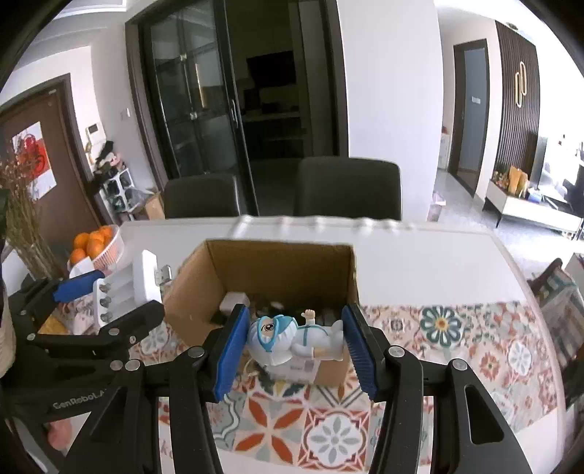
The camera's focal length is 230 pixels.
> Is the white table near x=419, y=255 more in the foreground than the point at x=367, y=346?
no
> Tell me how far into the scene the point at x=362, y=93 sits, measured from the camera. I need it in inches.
Close to 39.6 in.
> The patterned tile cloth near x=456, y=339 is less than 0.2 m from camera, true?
no
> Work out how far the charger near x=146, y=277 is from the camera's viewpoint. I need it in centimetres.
13.5 cm, roughly.
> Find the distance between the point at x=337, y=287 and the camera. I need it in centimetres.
Looks like 34.7 cm.
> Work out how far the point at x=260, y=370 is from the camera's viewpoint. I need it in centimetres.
Its depth is about 29.2 cm.
